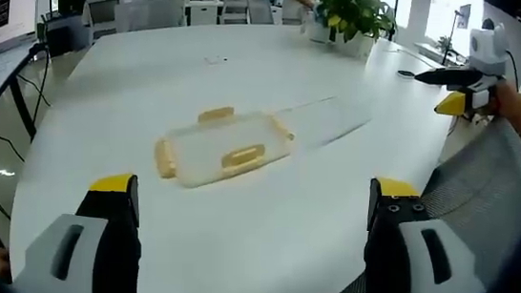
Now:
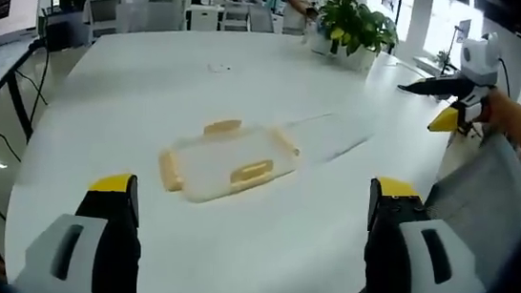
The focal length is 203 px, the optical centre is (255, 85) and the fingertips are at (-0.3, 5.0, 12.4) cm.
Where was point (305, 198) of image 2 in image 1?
[299, 182]
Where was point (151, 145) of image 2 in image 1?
[147, 136]
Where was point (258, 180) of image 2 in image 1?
[250, 165]
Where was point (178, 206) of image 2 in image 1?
[173, 192]
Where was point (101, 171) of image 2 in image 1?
[101, 168]
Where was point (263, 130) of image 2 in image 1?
[259, 116]
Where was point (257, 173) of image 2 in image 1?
[248, 157]
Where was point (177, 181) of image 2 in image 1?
[170, 167]
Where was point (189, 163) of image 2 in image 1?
[183, 150]
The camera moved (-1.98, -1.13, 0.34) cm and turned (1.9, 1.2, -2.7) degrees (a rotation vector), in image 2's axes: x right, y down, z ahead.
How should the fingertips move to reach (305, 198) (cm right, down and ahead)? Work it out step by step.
Same point in image 1: (299, 182)
Lens distortion: too large to triangulate
Depth by eye: about 23.1 cm
Right of the camera: about 6.7 cm
Down from the camera: about 14.8 cm
From the fingertips = (right, down, depth) - fingertips = (6.7, 14.8, 23.1) - (-0.3, 5.0, 12.4) = (7.0, 9.8, 10.7) cm
If I closed now, would that point be between the fingertips? no
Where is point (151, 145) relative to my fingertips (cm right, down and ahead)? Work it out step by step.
Same point in image 1: (147, 136)
Lens distortion: large, but it mostly cancels out here
With the camera's turn undone = (147, 136) rotated by (-1.9, -1.2, 2.7) degrees = (138, 138)
Shift in x = 138 - 151 = -13 px
Pixels from centre = 138 - 255 = -117 px
Depth = (focal length * move right - pixels from centre * move ahead) / shift = (203 * (-1.98) - (-117) * 0.34) / (-13) = (-401.94 - (-39.78)) / (-13) = -362.16 / (-13) = 27.9 cm
Right of the camera: about -16.4 cm
Down from the camera: about 9.4 cm
From the fingertips = (right, down, depth) - fingertips = (-16.4, 9.4, 27.9) - (-0.3, 5.0, 12.4) = (-16.1, 4.4, 15.5) cm
If I closed now, would that point be between the fingertips? no
